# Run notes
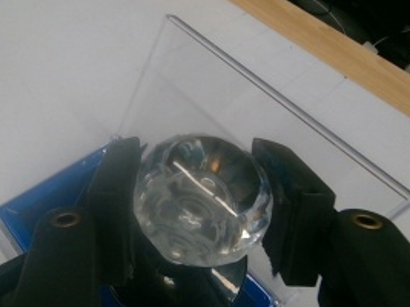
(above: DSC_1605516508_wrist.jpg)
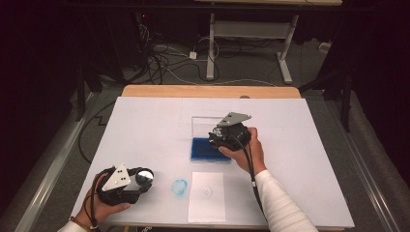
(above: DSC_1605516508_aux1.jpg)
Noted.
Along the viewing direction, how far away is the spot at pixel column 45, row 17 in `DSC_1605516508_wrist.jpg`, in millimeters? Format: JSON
{"result_mm": 289}
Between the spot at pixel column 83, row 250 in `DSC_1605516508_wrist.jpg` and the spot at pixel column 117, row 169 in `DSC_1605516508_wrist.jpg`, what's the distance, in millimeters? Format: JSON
{"result_mm": 28}
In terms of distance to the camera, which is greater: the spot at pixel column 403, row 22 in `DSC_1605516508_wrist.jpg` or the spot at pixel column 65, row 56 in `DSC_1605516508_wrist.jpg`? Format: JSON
{"result": "spot at pixel column 403, row 22 in `DSC_1605516508_wrist.jpg`"}
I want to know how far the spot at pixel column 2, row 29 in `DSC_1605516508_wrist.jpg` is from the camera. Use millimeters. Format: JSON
{"result_mm": 268}
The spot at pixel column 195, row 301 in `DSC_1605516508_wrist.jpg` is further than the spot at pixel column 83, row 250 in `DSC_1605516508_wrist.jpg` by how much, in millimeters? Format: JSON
{"result_mm": 38}
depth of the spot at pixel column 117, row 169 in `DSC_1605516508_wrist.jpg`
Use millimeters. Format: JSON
{"result_mm": 85}
